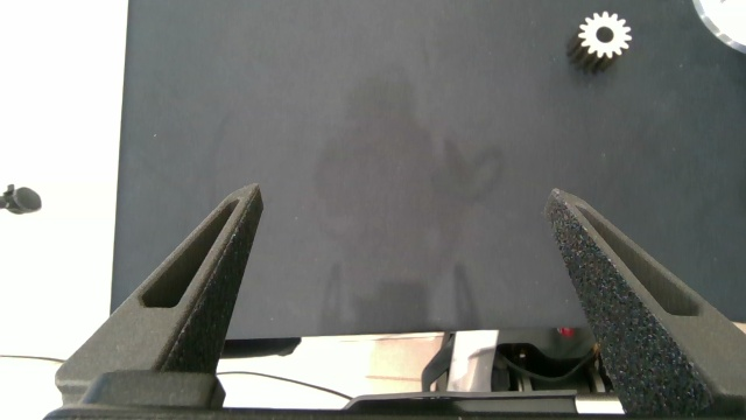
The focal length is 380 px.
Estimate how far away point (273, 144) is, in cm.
35.1
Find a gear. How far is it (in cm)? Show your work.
Location: (602, 39)
Edge pixels: (580, 27), (619, 55)
Size in the image = sqrt((619 - 580)**2 + (55 - 27)**2) = 48 px
Actual size ~ 4.0 cm
Distance = focal length * actual size / size in the image = 380 * 4.0 / 48 = 31.7 cm
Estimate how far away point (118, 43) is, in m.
0.419
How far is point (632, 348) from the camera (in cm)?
8.2
